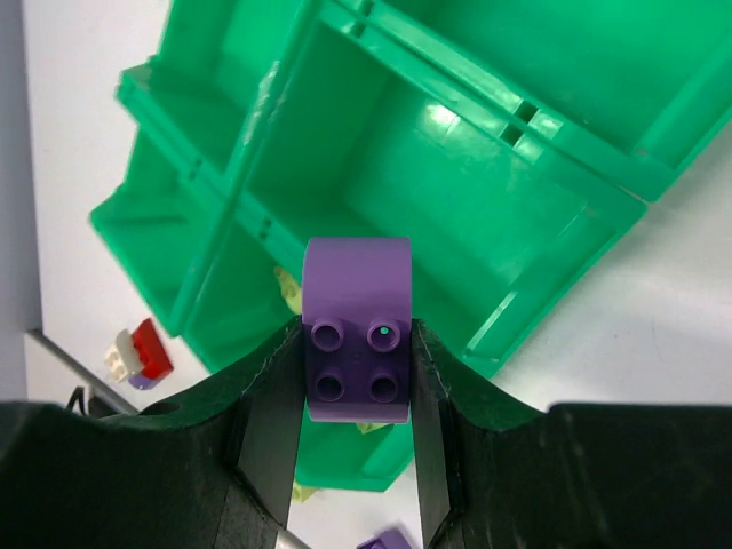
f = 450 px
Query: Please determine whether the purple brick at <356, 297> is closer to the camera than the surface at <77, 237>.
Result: Yes
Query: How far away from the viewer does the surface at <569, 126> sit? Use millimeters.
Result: 165 millimeters
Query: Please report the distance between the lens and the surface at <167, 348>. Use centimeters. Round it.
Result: 48 centimeters
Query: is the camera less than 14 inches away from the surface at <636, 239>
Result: Yes
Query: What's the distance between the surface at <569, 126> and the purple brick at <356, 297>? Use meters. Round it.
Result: 0.10 meters
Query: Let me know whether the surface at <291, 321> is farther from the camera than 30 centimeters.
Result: No
